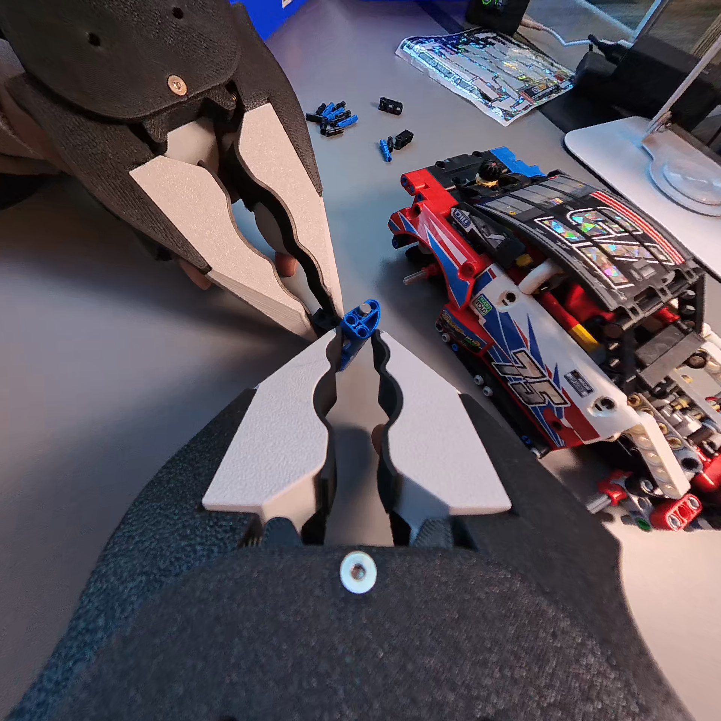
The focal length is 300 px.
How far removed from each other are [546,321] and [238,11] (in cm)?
18.3

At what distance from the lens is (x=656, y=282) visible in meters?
0.136

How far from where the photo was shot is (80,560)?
0.122 meters

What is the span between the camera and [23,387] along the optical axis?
147 mm

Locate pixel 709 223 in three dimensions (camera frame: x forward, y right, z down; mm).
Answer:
(280, 323, -126)

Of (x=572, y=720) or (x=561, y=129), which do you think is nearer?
(x=572, y=720)

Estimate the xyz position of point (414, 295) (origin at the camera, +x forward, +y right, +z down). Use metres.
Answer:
(0.204, 0.036, -0.044)

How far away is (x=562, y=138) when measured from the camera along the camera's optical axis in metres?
0.320

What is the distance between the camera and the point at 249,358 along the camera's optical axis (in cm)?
16.9

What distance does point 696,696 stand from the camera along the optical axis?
0.130m

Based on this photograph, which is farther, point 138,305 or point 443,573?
point 138,305

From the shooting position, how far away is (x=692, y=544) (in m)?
0.157

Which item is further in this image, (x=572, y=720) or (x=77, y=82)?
(x=77, y=82)

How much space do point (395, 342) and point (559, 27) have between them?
143.6 cm

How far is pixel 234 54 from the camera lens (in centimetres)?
11.7

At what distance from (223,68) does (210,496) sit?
15.1 centimetres

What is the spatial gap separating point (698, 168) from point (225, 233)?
45.3cm
